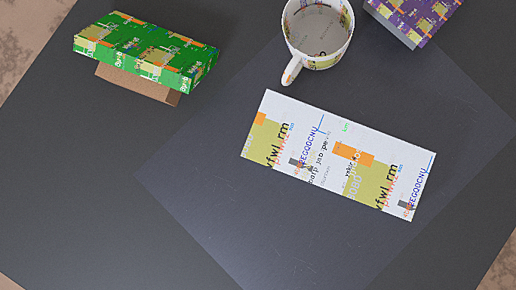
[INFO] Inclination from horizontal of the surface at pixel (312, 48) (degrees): 0°
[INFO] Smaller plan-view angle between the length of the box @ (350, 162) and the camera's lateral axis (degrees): 21°
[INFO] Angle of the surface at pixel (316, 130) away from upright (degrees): 90°
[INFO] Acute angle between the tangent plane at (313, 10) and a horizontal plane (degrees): 86°
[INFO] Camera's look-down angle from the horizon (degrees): 84°
